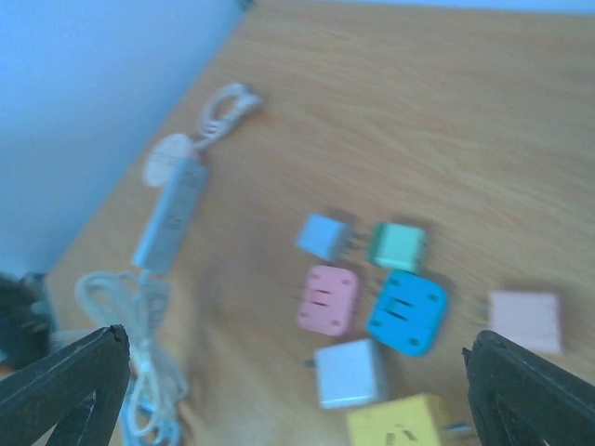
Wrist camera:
Along the camera's viewing axis, the surface at (204, 318) is 0.45 m out.
The surface at (240, 183) and the surface at (26, 105) differ in depth, and the closer of them is the surface at (240, 183).
The surface at (26, 105) lies at a distance from the surface at (242, 123) of about 0.38 m.
Relative to the camera, the surface at (242, 123) sits at a depth of 0.58 m.
